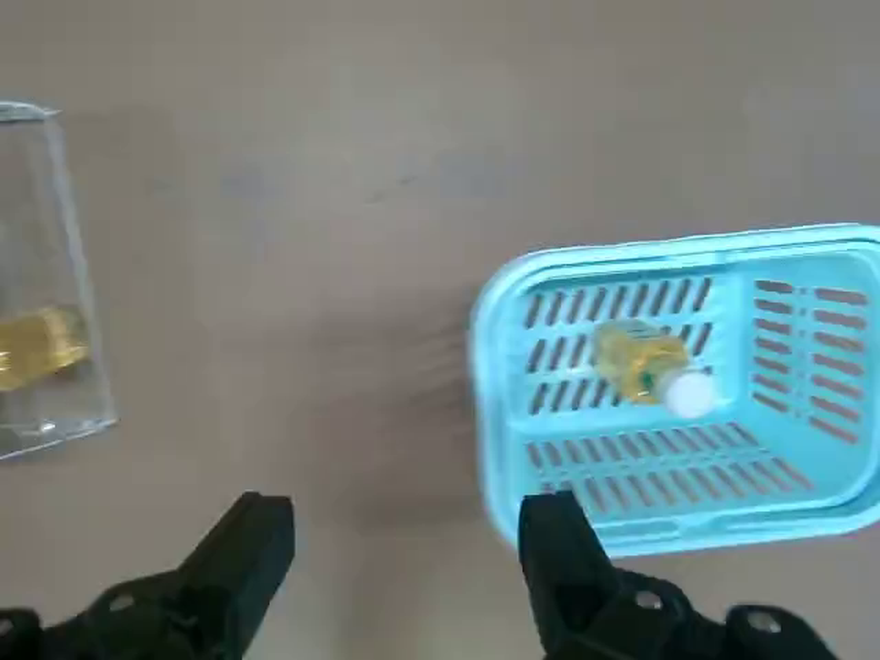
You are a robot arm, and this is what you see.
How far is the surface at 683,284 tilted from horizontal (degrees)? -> 2
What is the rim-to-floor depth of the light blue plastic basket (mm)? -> 178
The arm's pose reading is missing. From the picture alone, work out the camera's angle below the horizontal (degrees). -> 79
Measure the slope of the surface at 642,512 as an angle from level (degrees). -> 80
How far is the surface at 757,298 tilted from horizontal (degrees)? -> 81
